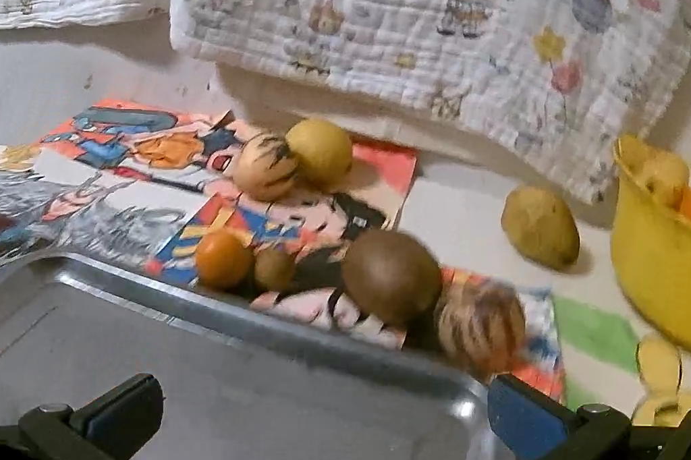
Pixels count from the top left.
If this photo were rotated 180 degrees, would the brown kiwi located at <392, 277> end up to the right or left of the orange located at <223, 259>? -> left
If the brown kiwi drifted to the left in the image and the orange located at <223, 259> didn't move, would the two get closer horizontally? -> yes
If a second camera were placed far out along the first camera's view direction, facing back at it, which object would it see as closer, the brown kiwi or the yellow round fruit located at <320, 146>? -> the yellow round fruit
